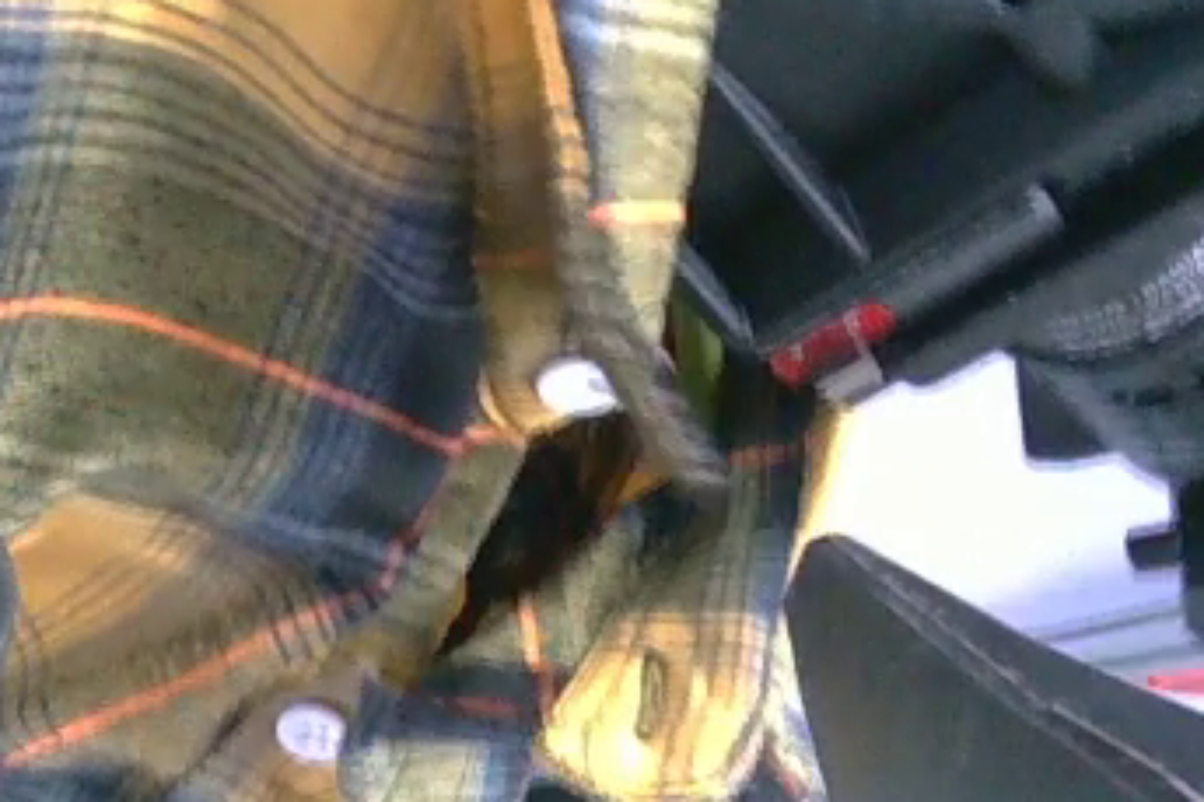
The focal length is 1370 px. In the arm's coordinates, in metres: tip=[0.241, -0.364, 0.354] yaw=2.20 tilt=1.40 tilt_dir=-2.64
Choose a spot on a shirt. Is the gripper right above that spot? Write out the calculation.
Shirt: pixel (26, 29)
Where the gripper would land: (92, 686)
Gap right in the picture ≈ -0.048 m
Gap up in the picture ≈ 0.052 m
Picture right, in the arm's axes = (cos(yaw), sin(yaw)) = (cos(2.20), sin(2.20)) = (-0.589, 0.808)
Picture up, in the arm's axes = (-sin(yaw), cos(yaw)) = (-0.808, -0.589)
Move = gap right · picture right + gap up · picture up = -0.048 · (-0.589, 0.808) + 0.052 · (-0.808, -0.589) = (-0.014, -0.069) m
New position = tip + move = (0.241, -0.364) + (-0.014, -0.069) = (0.227, -0.433) m
Length of the move = √((-0.014)² + (-0.069)²) = 0.070 m
Lined up (within 0.02 m)? 0.070 ≥ 0.02, so no
